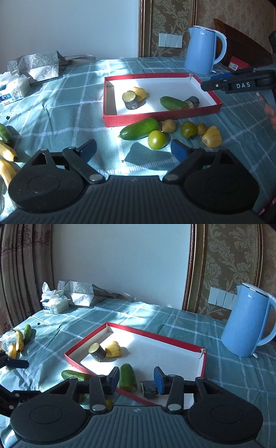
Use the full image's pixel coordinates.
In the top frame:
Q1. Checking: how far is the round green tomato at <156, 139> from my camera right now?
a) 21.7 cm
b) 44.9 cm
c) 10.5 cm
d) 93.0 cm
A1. a

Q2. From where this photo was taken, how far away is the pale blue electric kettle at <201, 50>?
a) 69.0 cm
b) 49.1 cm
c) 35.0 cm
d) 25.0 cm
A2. b

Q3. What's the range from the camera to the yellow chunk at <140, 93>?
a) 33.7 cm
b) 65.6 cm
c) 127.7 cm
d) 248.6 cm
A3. a

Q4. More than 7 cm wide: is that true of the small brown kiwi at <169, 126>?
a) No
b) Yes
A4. a

